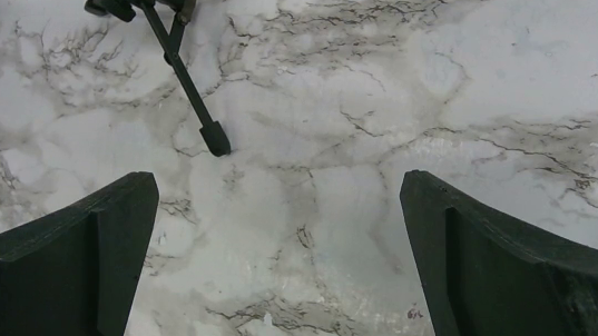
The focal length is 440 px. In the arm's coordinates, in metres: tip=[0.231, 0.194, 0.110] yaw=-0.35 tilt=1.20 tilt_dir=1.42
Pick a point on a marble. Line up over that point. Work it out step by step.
Marble: at (400, 18)
Going straight down, the gripper lands at: (371, 206)
Gap right in the image ≈ 0.025 m
Gap up in the image ≈ 0.103 m
Image right, in the arm's axes = (cos(yaw), sin(yaw)) = (cos(-0.35), sin(-0.35)) = (0.939, -0.343)
Image up, in the arm's axes = (-sin(yaw), cos(yaw)) = (0.343, 0.939)
Move = gap right × image right + gap up × image up = 0.025 × (0.939, -0.343) + 0.103 × (0.343, 0.939) = (0.059, 0.088) m
New position = tip + move = (0.231, 0.194) + (0.059, 0.088) = (0.290, 0.282) m
Length of the move = √(0.059² + 0.088²) = 0.106 m
Lined up to begin with (within 0.02 m)? 0.106 ≥ 0.02, so no
